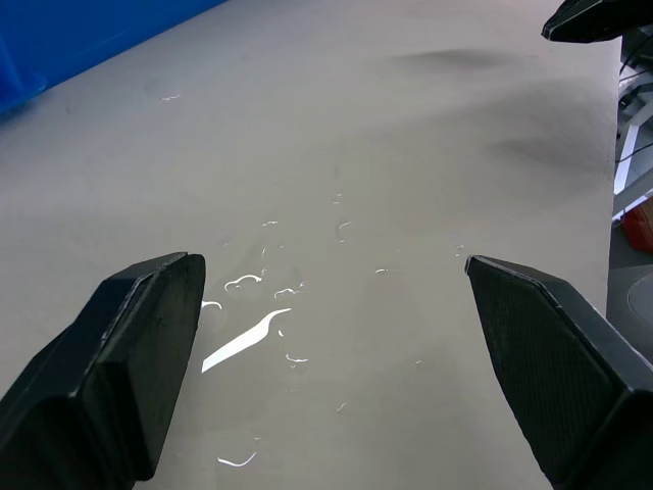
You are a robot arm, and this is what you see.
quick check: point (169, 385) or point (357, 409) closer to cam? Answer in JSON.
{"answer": "point (169, 385)"}
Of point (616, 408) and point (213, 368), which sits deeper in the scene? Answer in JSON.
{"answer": "point (213, 368)"}
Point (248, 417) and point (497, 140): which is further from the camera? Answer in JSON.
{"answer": "point (497, 140)"}
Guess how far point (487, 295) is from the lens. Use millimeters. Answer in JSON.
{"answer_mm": 91}
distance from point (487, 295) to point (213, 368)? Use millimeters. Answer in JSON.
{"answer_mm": 78}
